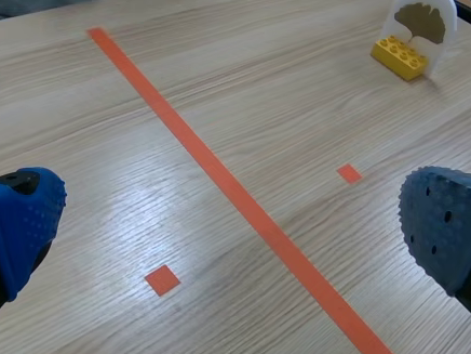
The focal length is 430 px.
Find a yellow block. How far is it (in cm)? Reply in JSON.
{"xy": [400, 59], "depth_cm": 51.6}
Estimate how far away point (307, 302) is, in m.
0.324
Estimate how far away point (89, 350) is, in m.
0.283
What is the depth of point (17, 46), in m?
0.469
